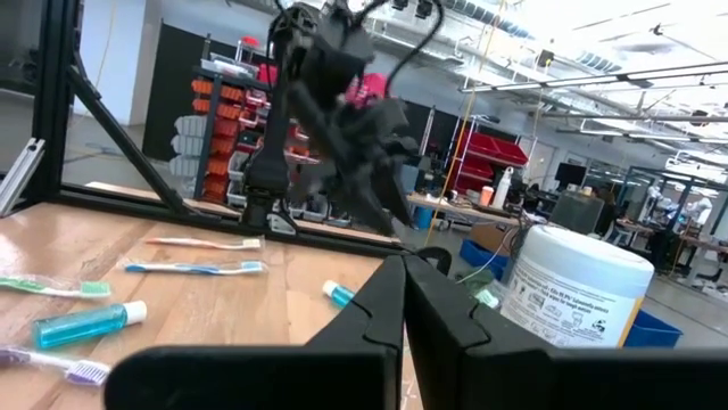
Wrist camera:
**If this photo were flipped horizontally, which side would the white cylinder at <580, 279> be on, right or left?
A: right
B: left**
B

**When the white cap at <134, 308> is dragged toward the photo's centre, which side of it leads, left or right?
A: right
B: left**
A

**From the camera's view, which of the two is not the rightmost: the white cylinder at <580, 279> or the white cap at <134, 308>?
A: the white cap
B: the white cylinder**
A

